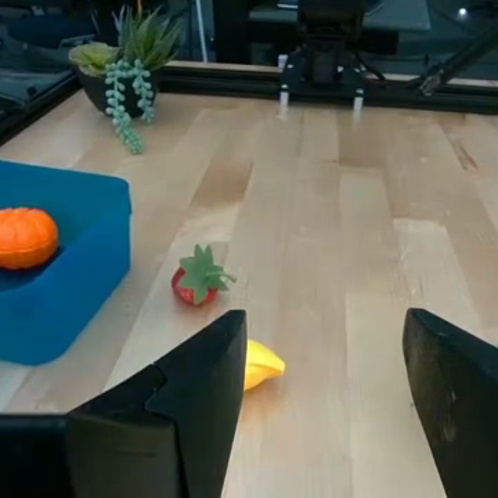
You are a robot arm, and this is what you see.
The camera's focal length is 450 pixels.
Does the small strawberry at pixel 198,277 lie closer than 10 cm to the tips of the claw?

No.

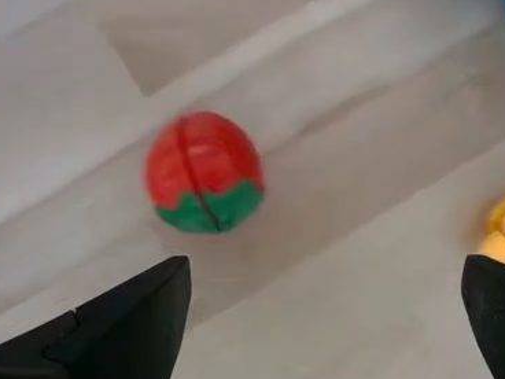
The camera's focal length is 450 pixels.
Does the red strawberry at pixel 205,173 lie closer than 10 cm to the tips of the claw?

Yes.

